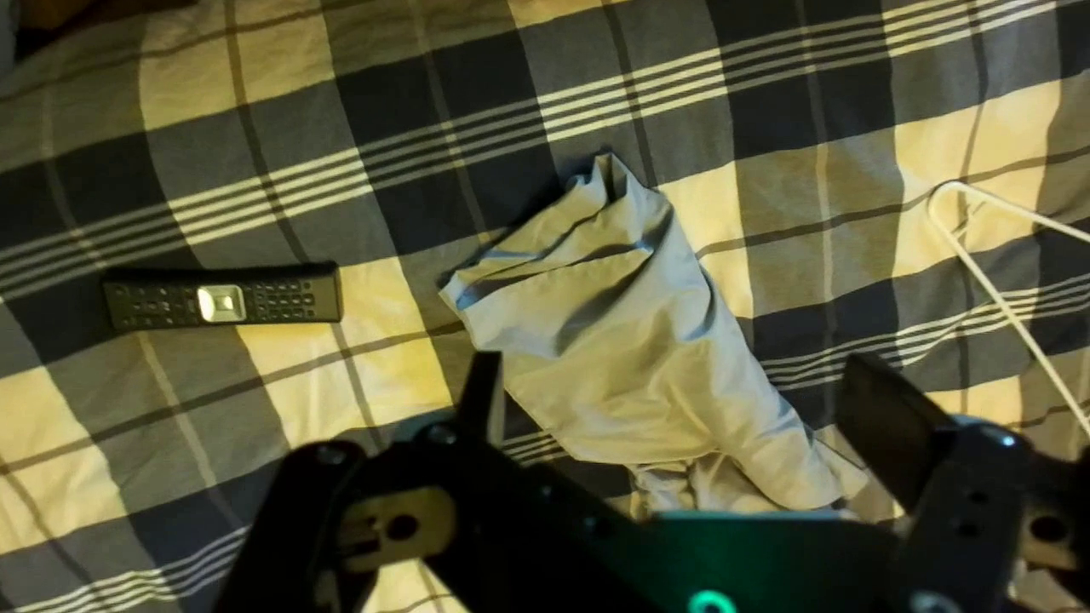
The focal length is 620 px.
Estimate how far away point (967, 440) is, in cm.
11.5
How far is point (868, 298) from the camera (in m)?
0.622
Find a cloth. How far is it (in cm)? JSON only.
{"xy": [588, 296], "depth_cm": 54.5}
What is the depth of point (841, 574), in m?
0.085
